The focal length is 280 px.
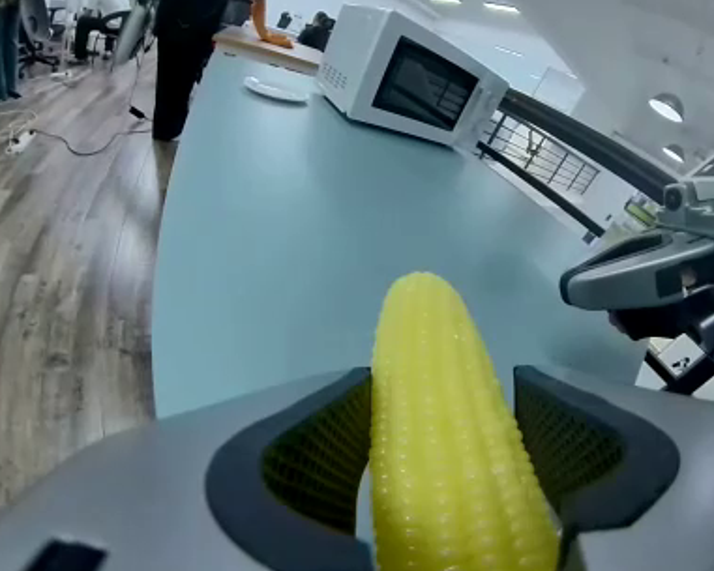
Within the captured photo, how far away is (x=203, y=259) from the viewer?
0.712 ft

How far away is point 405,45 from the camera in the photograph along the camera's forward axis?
0.448m

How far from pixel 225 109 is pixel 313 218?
0.311 m

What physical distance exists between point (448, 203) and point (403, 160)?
14.8cm

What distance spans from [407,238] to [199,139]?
11.65 inches

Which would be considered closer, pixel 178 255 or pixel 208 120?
pixel 178 255

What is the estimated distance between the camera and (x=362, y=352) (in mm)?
204

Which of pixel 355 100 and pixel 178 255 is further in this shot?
pixel 355 100

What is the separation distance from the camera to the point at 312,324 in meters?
0.209

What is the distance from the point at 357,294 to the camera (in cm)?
24.0

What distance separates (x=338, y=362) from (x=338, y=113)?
1.996ft

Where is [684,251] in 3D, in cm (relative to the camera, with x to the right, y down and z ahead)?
(17.3, -1.0, 8.8)

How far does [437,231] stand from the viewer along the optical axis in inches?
13.93

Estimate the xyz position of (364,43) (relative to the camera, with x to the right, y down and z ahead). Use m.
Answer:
(-0.014, -0.488, 0.463)

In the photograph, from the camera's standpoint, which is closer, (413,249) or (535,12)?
(413,249)

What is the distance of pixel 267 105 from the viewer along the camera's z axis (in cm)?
49.3

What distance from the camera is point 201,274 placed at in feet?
0.682

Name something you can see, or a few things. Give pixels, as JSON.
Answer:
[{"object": "corn cob", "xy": [445, 485]}]
